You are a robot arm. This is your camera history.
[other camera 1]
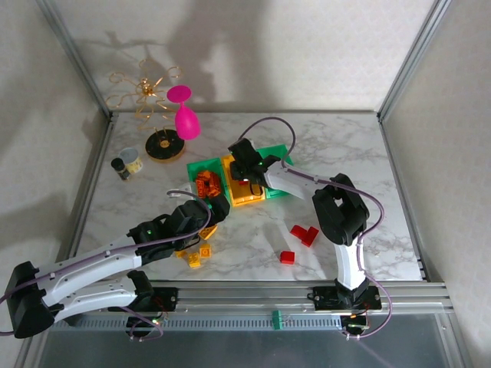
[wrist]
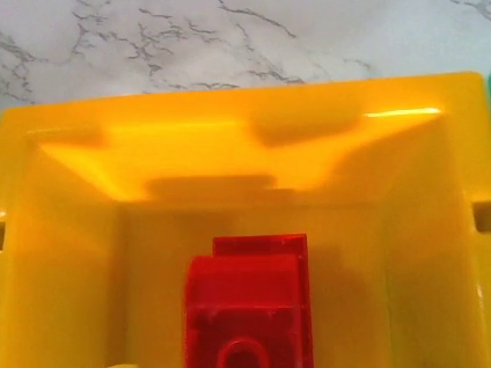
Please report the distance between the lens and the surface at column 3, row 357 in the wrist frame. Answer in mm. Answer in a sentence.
The depth is 97 mm.

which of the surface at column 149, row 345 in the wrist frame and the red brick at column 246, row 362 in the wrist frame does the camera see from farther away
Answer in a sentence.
The surface at column 149, row 345 in the wrist frame is the farther one.

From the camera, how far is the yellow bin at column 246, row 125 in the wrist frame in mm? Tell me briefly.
Estimated at 110 mm.

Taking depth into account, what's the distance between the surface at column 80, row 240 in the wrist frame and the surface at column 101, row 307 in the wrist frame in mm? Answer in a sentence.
My estimate is 27 mm.

